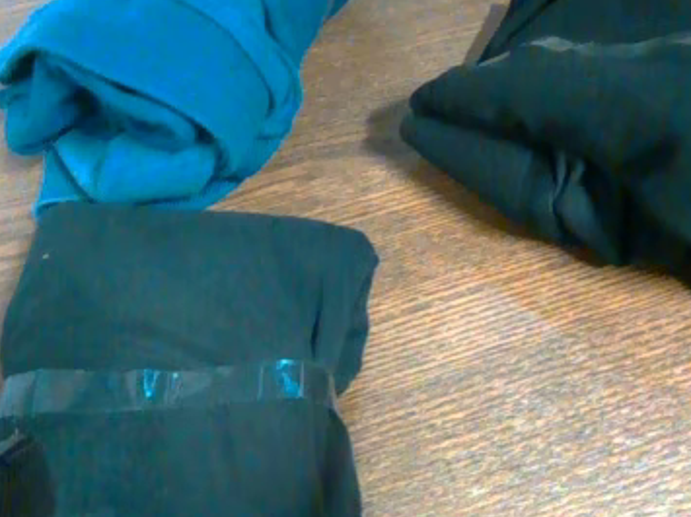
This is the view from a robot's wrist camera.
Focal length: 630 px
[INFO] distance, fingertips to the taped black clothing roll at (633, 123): 166 millimetres
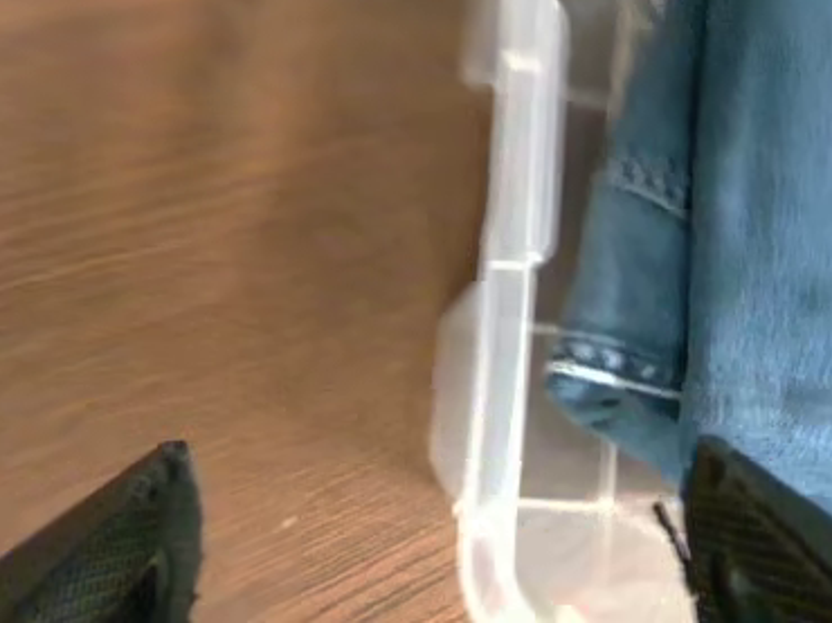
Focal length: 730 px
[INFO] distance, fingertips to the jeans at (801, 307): 148 millimetres
